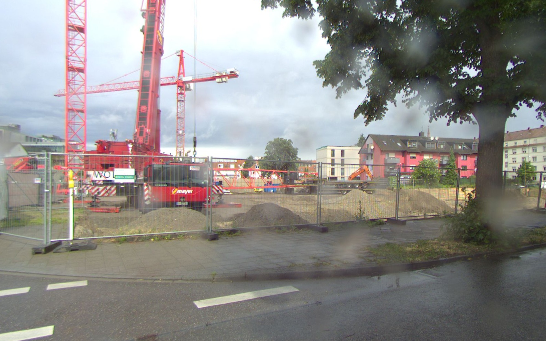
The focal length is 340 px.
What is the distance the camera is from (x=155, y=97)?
990 inches

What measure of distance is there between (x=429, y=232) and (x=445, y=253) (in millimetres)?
2120

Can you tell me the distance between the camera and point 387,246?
7.77m

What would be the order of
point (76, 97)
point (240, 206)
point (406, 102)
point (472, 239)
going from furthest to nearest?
point (76, 97)
point (240, 206)
point (406, 102)
point (472, 239)

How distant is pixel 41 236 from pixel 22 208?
1160 cm

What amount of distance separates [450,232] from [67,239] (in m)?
8.89

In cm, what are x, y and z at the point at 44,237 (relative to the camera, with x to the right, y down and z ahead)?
(-488, 138, 723)

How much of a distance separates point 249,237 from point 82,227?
5989 millimetres

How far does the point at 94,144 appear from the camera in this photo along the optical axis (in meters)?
20.5

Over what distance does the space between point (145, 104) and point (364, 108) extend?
56.2 feet

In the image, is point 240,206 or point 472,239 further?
point 240,206

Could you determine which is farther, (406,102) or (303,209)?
(303,209)

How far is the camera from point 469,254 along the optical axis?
24.5 ft

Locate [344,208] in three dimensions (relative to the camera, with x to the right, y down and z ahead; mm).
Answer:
(5717, 2898, 26769)

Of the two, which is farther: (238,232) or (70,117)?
(70,117)

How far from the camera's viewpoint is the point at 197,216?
46.2 ft

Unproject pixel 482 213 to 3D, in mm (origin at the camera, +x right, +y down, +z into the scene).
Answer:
(5263, 1033, 8409)

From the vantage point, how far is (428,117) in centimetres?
956

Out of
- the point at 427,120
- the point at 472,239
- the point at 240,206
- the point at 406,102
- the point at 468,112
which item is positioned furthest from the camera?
the point at 240,206

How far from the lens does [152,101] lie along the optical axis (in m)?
24.7

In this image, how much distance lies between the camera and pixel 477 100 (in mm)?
8609

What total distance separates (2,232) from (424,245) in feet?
35.1

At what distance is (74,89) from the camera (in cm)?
4004
